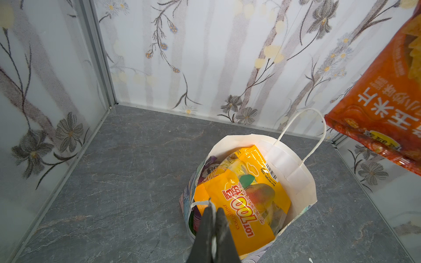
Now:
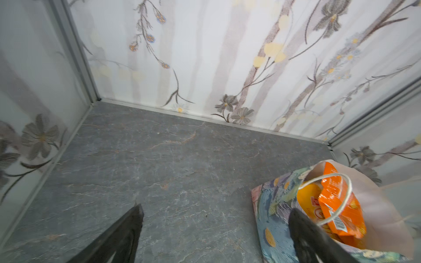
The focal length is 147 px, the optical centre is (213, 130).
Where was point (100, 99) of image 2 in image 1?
[117, 103]
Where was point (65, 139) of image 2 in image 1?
[87, 137]
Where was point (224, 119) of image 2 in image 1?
[230, 119]
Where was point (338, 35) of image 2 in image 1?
[330, 36]
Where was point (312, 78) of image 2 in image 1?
[310, 77]
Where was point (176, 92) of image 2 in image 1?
[185, 94]
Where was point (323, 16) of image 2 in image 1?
[314, 19]
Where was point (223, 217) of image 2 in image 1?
hidden
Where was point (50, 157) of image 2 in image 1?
[76, 152]
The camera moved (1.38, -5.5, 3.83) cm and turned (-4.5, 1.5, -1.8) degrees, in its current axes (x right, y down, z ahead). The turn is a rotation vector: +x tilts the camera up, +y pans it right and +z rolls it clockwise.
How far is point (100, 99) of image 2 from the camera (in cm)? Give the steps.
Same point in image 1: (117, 103)
Lens distortion: small
Without the rotation = (117, 103) rotated by (4.5, -1.5, 1.8) degrees = (111, 87)
Disparity in y = 87 − 99 = -12 px
Pixels from centre = 87 − 130 = -43 px
Depth = (focal length × move down − pixels from centre × move ahead) ÷ disparity = (147 × (-5.5) − (-43) × 3.83) ÷ (-12) = (-808.5 − (-164.69)) ÷ (-12) = -643.81 ÷ (-12) = 53.7 cm
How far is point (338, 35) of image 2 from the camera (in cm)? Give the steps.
Same point in image 1: (330, 36)
Lens distortion: small, but non-square pixels can throw off triangulation
Depth by eye ≈ 43.3 cm
